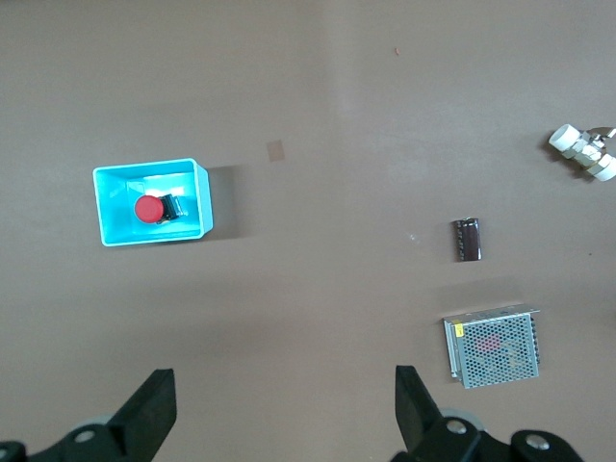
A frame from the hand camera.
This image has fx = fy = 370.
[INFO] alignment offset from the tool axis to the red button seen at 147,208: left 21.0 centimeters, up 6.8 centimeters
[INFO] the red button seen at 147,208 along-axis offset from the gripper tips: 34.3 centimeters
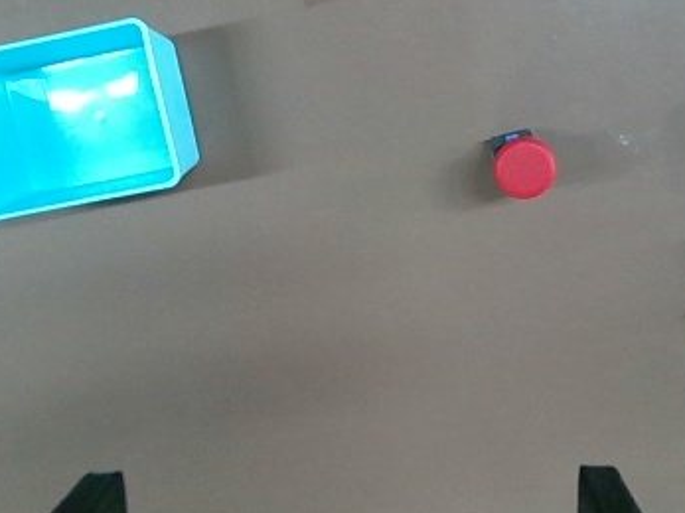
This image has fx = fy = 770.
[INFO] alignment offset from the tool axis to the button seen at 524,166: right 8.4 centimeters, up 5.4 centimeters
[INFO] the button seen at 524,166 along-axis offset from the gripper tips: 32.2 centimeters
